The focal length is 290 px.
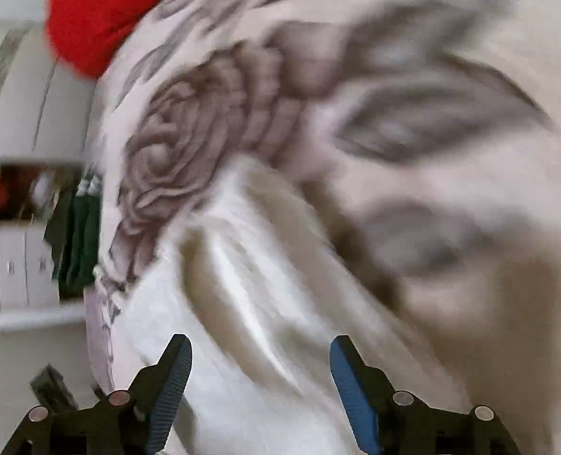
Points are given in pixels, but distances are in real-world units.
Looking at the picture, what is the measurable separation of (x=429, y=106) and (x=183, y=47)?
1.505 ft

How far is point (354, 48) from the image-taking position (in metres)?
0.251

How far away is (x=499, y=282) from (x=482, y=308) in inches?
0.92

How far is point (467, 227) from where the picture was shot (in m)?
0.183

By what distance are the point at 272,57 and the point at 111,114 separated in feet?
1.804

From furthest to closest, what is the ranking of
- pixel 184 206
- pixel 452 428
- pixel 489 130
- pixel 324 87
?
pixel 184 206 → pixel 324 87 → pixel 489 130 → pixel 452 428

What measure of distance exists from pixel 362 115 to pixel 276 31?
0.620 ft

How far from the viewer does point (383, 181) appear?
22.6cm

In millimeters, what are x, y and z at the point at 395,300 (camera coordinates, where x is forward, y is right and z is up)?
(211, 90, -54)

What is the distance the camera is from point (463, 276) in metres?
0.182

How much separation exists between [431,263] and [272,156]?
18.9cm

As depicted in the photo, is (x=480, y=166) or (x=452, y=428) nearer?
(x=452, y=428)

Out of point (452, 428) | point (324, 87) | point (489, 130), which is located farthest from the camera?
point (324, 87)

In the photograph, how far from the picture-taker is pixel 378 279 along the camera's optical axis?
222mm

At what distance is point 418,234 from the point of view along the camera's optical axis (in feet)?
0.673

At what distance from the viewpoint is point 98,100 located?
770 mm

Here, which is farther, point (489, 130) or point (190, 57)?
point (190, 57)

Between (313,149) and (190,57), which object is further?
(190,57)

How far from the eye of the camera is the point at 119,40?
687mm

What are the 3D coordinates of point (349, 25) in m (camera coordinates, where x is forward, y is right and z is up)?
(0.254, 0.077, 0.221)

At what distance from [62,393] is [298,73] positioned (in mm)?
437

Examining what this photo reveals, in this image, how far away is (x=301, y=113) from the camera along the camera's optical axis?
285 millimetres

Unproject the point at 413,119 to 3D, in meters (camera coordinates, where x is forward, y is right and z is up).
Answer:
(0.214, 0.110, 0.092)
